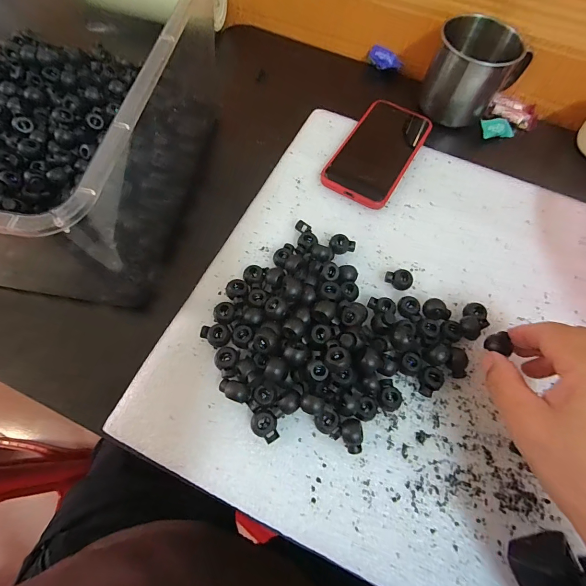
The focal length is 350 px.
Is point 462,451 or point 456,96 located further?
point 456,96

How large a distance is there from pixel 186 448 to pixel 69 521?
0.241 metres

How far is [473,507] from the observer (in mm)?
234

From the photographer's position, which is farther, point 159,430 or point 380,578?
point 159,430

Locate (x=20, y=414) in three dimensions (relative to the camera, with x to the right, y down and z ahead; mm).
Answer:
(-899, 399, 1160)

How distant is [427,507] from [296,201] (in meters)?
0.267

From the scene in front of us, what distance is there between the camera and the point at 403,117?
0.461 meters

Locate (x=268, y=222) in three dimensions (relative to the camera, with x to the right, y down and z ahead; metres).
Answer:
(-0.022, -0.065, 0.325)

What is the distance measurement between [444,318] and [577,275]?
14.4 centimetres

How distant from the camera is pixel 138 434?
250mm

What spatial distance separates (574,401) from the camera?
0.178 meters

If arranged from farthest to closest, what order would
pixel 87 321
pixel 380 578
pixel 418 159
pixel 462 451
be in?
1. pixel 418 159
2. pixel 87 321
3. pixel 462 451
4. pixel 380 578

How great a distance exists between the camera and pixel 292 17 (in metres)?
0.449

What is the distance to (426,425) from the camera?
0.839 feet

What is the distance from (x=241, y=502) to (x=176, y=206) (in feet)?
0.831

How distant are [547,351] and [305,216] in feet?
0.706

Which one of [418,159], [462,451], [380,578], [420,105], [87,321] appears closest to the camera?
[380,578]

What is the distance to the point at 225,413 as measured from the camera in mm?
253

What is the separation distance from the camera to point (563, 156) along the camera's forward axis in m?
0.417

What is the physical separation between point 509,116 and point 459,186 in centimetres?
13.7

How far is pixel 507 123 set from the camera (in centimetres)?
39.6

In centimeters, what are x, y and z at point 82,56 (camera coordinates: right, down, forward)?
(-20.7, -23.2, 34.6)

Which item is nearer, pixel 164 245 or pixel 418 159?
pixel 164 245
